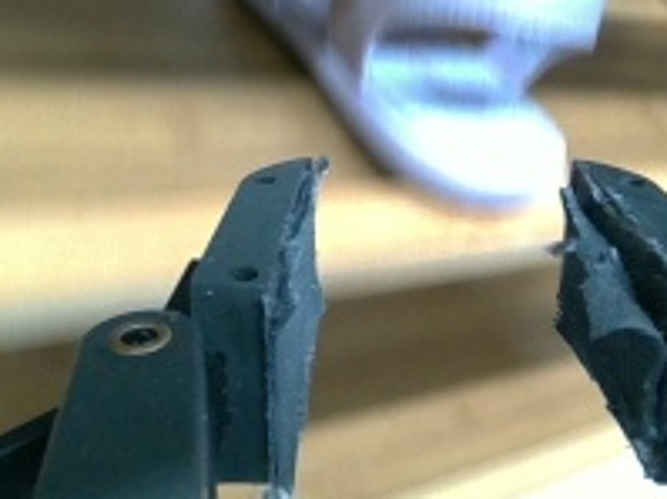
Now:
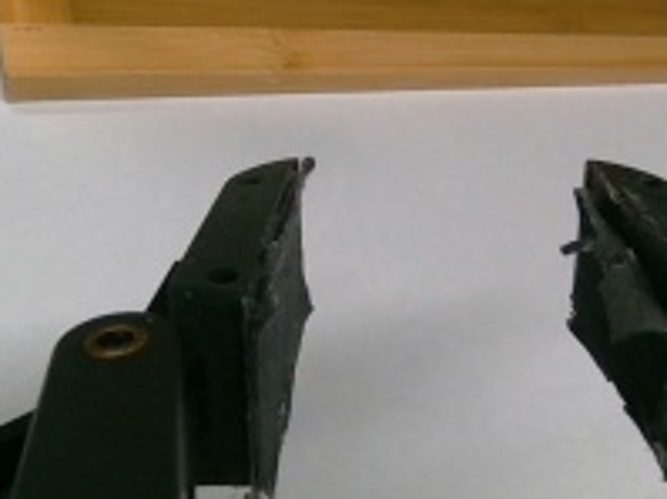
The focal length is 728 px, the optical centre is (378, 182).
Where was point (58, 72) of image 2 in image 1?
out of view
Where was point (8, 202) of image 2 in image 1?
out of view
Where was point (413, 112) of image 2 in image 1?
out of view
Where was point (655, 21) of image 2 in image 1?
[442, 450]
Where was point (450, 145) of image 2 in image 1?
out of view
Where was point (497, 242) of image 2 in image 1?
out of view
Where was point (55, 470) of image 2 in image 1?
on the gripper
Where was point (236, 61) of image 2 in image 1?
out of view
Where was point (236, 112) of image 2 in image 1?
out of view
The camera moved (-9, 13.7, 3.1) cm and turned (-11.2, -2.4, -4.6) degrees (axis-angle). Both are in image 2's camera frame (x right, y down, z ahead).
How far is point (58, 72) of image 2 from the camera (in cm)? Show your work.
In image 1: out of view, so can't triangulate
Depth ≈ 19.2 cm
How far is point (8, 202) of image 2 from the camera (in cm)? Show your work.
In image 1: out of view, so can't triangulate
Depth ≈ 17.2 cm
